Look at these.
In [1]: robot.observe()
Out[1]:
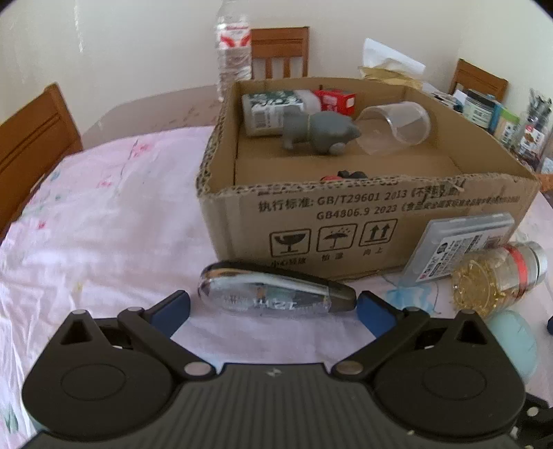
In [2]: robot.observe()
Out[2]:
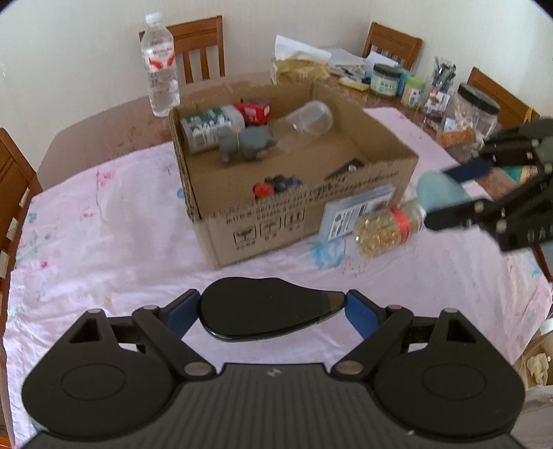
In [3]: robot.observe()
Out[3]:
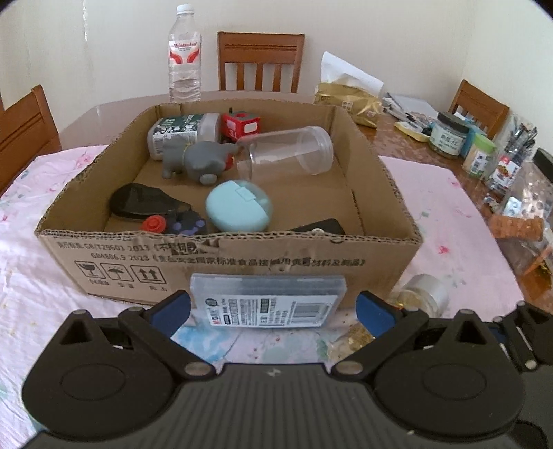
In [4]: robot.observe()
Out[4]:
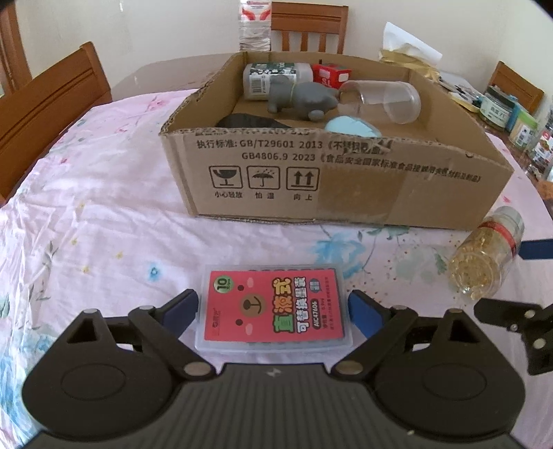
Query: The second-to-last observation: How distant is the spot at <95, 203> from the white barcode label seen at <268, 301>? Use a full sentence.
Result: The 3D distance between the white barcode label seen at <268, 301> and the spot at <95, 203> comes to 17.5 centimetres.
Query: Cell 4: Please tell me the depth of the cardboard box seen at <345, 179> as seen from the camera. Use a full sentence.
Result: The cardboard box seen at <345, 179> appears at a camera distance of 15.1 centimetres.
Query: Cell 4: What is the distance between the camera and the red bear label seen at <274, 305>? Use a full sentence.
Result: The range from the camera to the red bear label seen at <274, 305> is 13.8 centimetres.
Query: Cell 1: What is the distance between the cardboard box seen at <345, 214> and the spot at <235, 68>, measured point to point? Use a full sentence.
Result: The 3D distance between the cardboard box seen at <345, 214> and the spot at <235, 68> comes to 38.4 centimetres.
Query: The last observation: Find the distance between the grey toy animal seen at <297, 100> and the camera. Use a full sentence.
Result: From the lens, the grey toy animal seen at <297, 100> is about 23.2 centimetres away.
